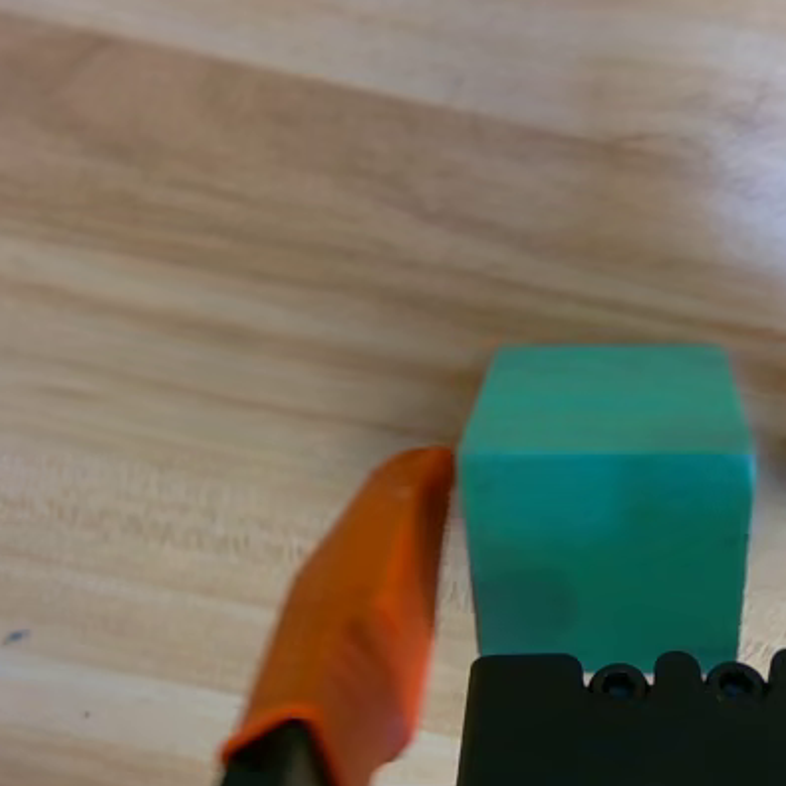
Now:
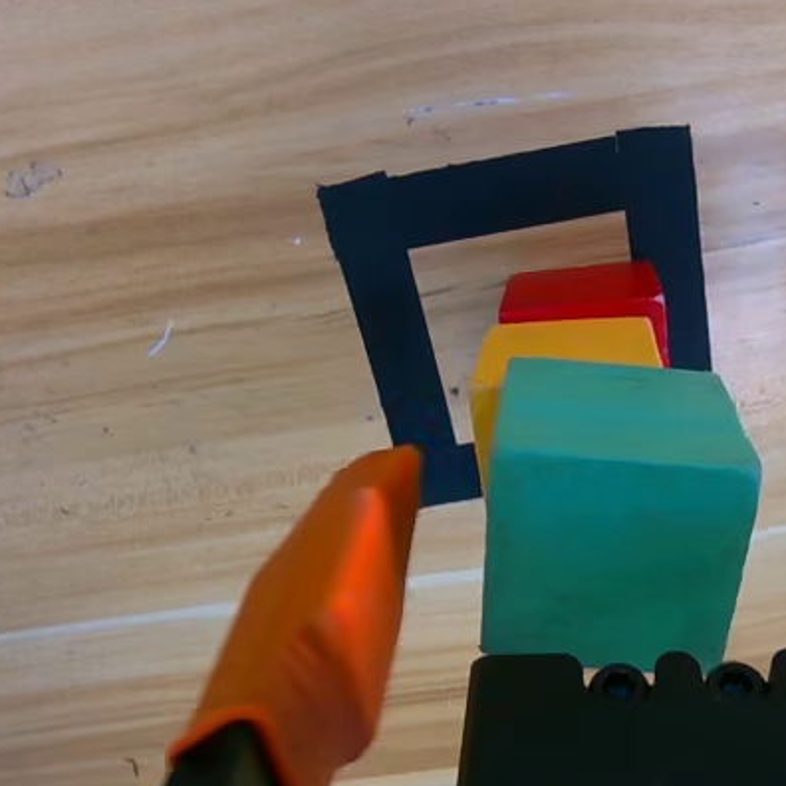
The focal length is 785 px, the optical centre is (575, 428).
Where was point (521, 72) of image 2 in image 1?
out of view
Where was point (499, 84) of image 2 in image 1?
out of view
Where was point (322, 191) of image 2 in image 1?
out of view
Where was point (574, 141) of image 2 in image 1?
out of view
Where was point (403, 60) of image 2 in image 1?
out of view
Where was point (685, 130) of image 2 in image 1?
out of view
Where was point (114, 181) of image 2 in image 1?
out of view
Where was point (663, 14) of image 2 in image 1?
out of view
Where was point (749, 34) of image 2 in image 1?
out of view
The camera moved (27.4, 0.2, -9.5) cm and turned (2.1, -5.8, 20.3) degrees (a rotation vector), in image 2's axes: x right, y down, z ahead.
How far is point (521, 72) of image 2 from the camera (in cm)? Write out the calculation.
Same point in image 1: out of view, so can't triangulate
Depth by eye ≈ 20.1 cm
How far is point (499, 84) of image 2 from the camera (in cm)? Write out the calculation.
Same point in image 1: out of view, so can't triangulate
Depth by eye ≈ 20.2 cm
